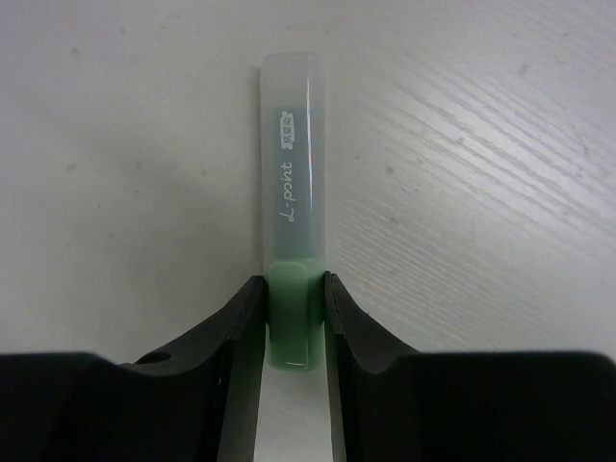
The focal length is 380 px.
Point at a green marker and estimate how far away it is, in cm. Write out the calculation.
Position in the image: (292, 76)
Endpoints: (292, 52), (292, 369)
Size in pixels = 369 - 52 = 317 px
Physical size ≈ 11.7 cm
Depth = focal length · physical size / size in pixels = 380 · 11.7 / 317 = 14.0 cm
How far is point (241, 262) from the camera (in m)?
0.155
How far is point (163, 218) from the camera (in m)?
0.155
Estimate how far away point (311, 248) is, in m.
0.140
